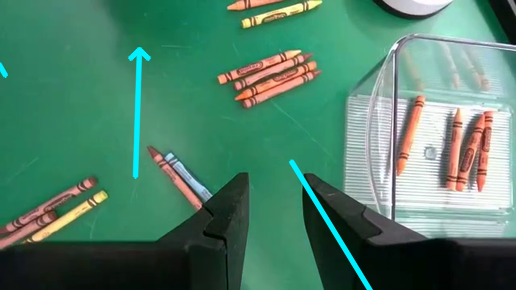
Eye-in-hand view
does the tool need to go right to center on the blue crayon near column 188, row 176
no
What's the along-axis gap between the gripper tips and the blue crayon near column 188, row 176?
0.128 metres
